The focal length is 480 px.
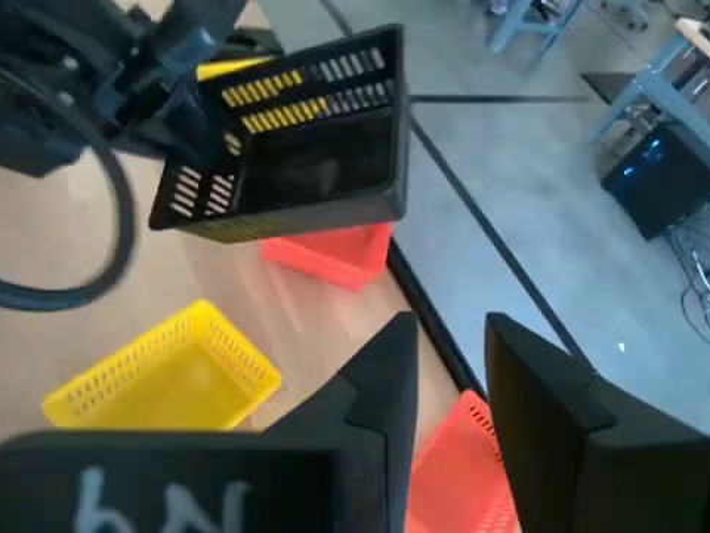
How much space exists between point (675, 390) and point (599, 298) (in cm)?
47.2

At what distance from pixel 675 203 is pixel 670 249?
0.375 meters

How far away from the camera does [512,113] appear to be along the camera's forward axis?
275.2 cm

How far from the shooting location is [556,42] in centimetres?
373.6

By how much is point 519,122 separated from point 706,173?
3.388ft

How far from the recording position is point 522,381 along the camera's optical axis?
0.077 metres

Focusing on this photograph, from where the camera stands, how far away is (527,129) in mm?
2690

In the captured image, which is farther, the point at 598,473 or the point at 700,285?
the point at 700,285

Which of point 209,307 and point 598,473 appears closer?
point 598,473

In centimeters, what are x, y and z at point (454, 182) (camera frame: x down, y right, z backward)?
(-38.8, 46.6, -215.9)

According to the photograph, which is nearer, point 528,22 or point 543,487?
point 543,487

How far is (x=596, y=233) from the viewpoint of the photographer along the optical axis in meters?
2.288

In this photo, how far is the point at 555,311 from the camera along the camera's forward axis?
1.858 meters

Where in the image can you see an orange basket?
[321,249]

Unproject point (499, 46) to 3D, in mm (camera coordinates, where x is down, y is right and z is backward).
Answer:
(-1542, 1014, -3211)

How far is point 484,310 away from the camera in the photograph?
174.3cm

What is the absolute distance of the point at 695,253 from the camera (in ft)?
7.715

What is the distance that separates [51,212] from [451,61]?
2.818 m
